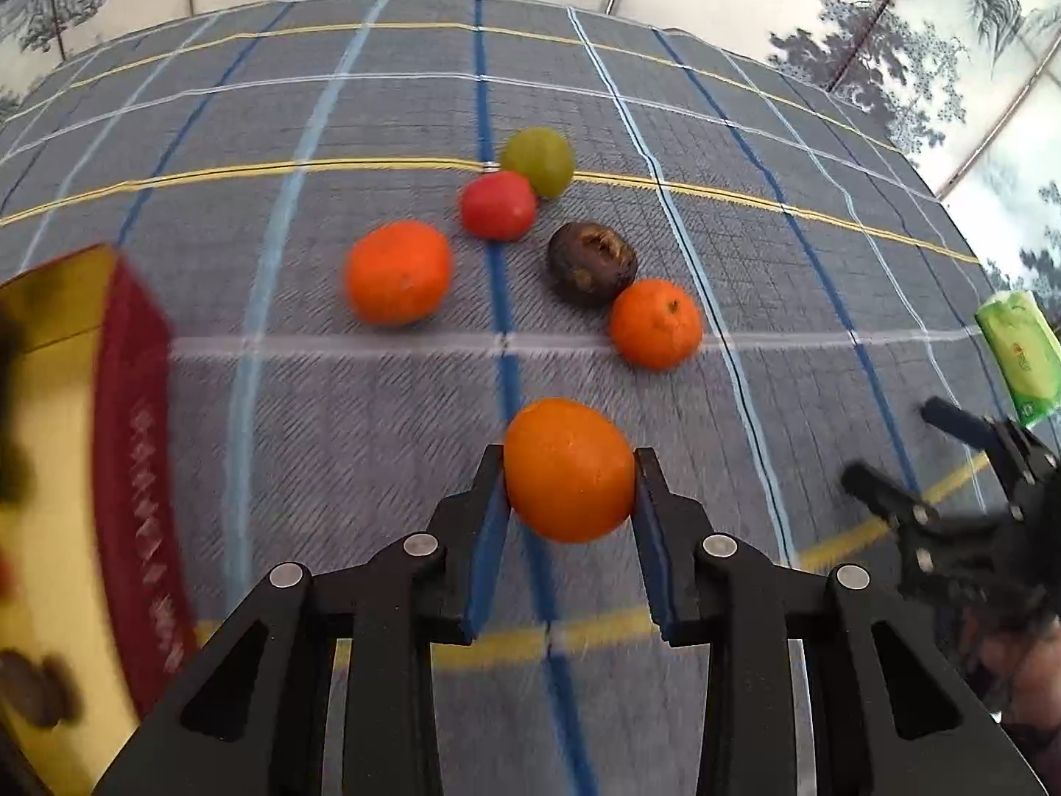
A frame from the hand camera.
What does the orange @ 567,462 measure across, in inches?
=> roughly 1.2 inches
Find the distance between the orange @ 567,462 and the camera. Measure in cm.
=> That's 10.2 centimeters.
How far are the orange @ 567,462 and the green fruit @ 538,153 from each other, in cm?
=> I get 15.2 centimeters.
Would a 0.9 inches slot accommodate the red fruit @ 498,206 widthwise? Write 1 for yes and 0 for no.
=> 0
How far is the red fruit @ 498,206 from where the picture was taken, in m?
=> The red fruit @ 498,206 sits about 0.184 meters away.
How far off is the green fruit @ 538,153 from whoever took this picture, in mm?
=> I'd estimate 200 millimeters.
